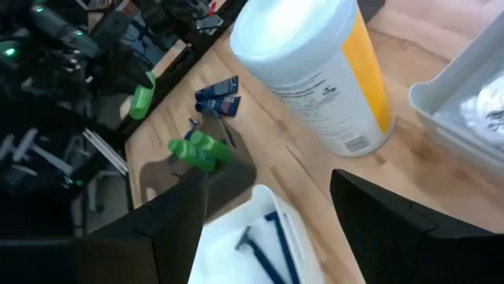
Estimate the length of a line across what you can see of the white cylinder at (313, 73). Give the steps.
Physical span ≈ 8.9 cm
Opposite edges: (286, 102), (363, 22)
Span in pixels = sqrt((363 - 286)^2 + (102 - 22)^2) = 111 px
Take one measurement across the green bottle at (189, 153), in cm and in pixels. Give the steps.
Physical span ≈ 9.4 cm
Opposite edges: (169, 143), (215, 166)
Span in pixels = sqrt((215 - 169)^2 + (166 - 143)^2) = 51 px
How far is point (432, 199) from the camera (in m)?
0.27
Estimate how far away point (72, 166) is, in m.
2.15
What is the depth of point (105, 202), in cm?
240.4
